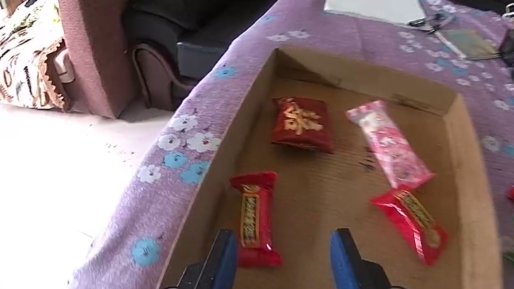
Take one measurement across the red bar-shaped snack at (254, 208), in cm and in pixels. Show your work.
Physical size ≈ 6.8 cm
Endpoints: (252, 172), (258, 268)
Apparent size = √((258 − 252)² + (268 − 172)²) = 96 px
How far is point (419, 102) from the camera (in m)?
0.302
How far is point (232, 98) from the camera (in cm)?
29.1
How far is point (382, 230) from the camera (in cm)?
21.5
